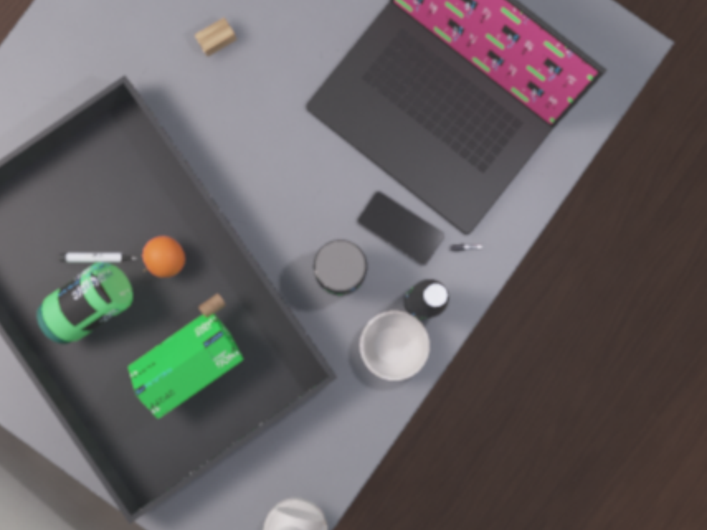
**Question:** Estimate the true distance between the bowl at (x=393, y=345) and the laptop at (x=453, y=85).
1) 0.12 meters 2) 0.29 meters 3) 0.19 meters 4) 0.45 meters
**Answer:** 4

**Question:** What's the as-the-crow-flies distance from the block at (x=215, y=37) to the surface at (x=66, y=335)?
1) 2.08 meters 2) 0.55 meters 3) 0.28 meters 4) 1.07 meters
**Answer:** 2

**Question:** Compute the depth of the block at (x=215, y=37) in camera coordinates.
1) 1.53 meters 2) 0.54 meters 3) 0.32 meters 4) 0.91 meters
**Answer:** 1

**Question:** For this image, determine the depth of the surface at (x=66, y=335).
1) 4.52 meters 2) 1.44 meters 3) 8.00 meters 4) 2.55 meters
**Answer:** 2

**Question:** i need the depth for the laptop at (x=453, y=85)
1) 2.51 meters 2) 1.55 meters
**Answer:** 2

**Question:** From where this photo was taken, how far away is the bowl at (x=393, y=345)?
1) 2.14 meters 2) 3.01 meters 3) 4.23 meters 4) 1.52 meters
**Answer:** 4

